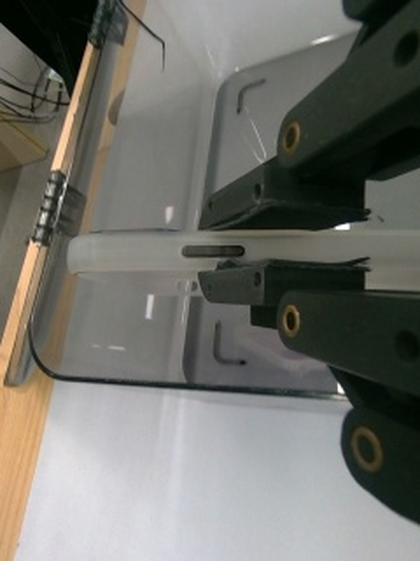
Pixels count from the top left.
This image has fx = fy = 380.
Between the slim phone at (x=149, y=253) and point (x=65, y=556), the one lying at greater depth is point (x=65, y=556).
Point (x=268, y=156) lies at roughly 23.2 cm from the camera.
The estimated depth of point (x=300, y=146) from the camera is 6.8 cm.
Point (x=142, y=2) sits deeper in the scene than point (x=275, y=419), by 2.7 cm.
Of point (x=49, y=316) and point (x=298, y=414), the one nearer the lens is point (x=49, y=316).
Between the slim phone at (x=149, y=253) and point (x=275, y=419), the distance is 12.1 cm.
